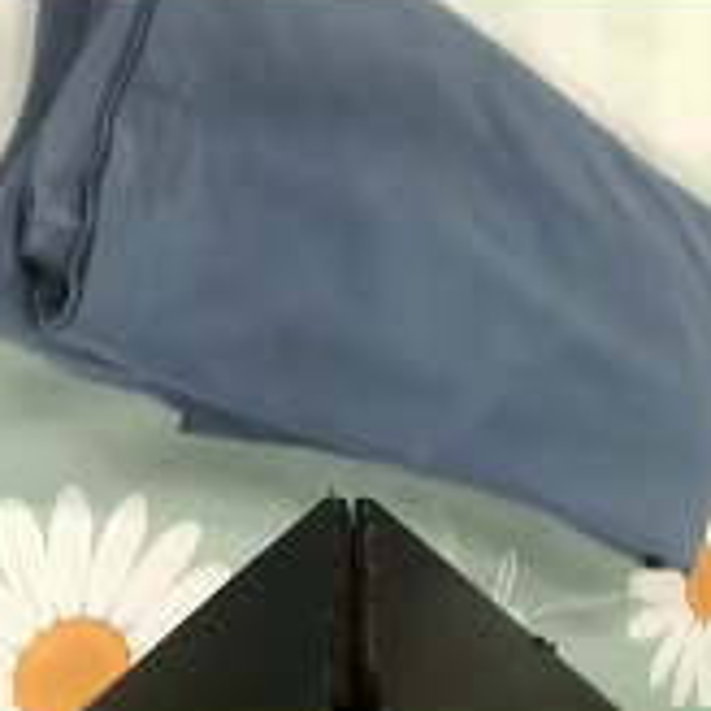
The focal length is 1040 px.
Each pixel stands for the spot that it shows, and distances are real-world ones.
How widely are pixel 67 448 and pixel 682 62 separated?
0.341 meters

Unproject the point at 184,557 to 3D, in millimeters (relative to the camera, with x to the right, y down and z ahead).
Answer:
(-57, 67, 346)

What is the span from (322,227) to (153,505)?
0.385 feet

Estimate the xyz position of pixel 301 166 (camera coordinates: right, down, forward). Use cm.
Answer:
(-2.0, -6.8, 37.8)

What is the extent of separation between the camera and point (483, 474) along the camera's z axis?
41.8 centimetres

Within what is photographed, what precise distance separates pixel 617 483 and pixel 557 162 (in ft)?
0.470

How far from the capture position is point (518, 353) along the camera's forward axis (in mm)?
430

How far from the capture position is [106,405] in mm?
334

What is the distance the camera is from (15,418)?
1.044ft

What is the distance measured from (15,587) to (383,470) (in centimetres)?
13.9

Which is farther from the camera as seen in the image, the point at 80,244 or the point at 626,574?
the point at 626,574

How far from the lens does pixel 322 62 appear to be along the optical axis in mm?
385

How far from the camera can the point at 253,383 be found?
36.4 cm

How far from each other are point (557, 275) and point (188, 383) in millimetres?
176

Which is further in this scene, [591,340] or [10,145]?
[591,340]

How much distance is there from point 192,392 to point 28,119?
101mm

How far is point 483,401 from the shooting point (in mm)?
420

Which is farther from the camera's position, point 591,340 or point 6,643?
point 591,340

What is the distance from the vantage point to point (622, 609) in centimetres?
45.7

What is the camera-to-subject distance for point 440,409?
0.407 meters

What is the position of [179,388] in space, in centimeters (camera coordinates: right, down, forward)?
(-5.9, 1.1, 34.8)
